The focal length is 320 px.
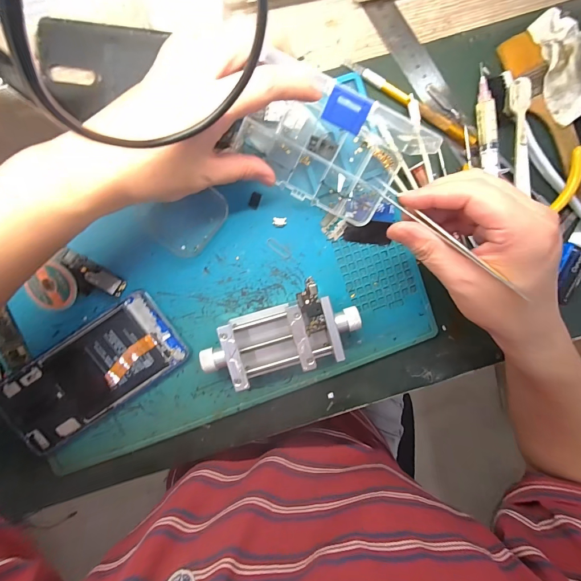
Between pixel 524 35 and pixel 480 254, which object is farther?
pixel 524 35

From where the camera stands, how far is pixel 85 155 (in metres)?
0.183

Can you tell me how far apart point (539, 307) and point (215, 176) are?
0.230 meters

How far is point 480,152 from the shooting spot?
283 millimetres

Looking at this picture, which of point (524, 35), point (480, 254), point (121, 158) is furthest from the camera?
point (524, 35)

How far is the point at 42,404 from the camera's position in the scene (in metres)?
0.279

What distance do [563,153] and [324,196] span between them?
0.221 meters

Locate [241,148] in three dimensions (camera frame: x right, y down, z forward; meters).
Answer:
(-0.042, -0.122, 0.276)

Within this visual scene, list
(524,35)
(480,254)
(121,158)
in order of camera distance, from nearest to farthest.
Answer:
(121,158)
(480,254)
(524,35)

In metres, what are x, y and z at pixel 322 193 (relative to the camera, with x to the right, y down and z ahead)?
(0.028, -0.084, 0.278)

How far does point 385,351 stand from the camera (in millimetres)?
302

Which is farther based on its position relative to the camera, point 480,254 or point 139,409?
point 139,409

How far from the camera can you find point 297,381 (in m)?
0.300

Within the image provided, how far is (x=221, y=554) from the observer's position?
22.0 cm

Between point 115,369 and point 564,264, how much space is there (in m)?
0.429

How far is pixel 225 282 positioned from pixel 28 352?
0.598 ft

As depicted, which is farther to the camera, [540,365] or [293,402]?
[293,402]

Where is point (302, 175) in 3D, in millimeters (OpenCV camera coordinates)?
(10, -101, 280)

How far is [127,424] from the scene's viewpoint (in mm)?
294

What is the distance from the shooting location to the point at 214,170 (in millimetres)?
221

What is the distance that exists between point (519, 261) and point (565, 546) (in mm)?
233

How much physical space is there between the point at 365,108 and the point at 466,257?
0.365 feet

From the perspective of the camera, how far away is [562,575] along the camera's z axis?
0.228 m
